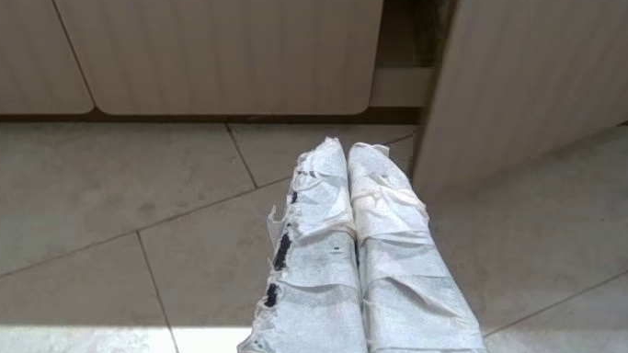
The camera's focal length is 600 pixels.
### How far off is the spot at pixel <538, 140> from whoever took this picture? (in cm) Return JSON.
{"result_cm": 87.3}

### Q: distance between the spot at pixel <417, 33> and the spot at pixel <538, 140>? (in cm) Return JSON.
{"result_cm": 26.1}

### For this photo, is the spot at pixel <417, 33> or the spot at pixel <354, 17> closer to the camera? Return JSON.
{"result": "spot at pixel <354, 17>"}

